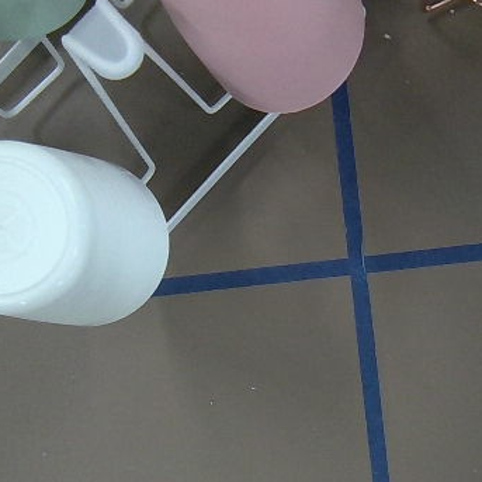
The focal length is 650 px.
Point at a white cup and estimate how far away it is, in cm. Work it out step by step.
Location: (40, 233)
Edge pixels: (27, 318), (60, 151)
Size in the image = √((60 - 27)² + (318 - 151)²) = 170 px
True size ≈ 5.6 cm
Distance from the camera = focal length · true size / size in the image = 650 · 5.6 / 170 = 21.4 cm
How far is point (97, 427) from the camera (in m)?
0.371
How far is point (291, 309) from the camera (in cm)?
36.9
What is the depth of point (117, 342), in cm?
36.9
